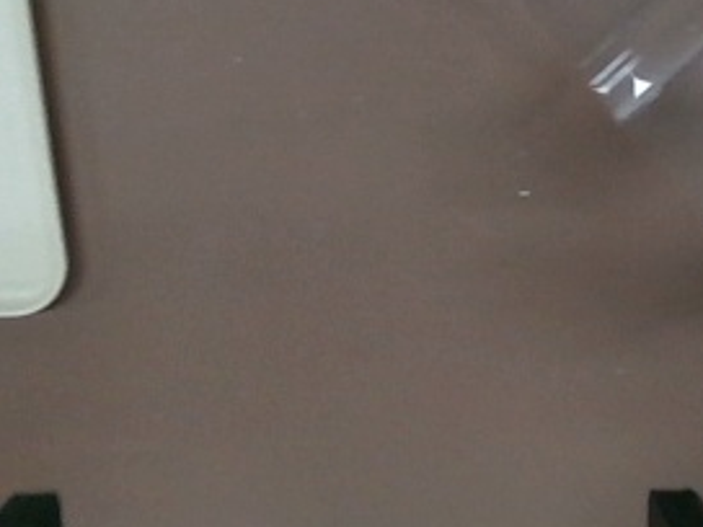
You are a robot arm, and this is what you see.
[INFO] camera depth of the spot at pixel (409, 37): 527 millimetres
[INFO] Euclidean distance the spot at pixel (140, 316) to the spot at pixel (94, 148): 104 millimetres
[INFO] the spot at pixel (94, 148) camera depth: 569 millimetres
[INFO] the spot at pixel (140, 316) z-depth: 605 millimetres
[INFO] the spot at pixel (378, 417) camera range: 613 millimetres
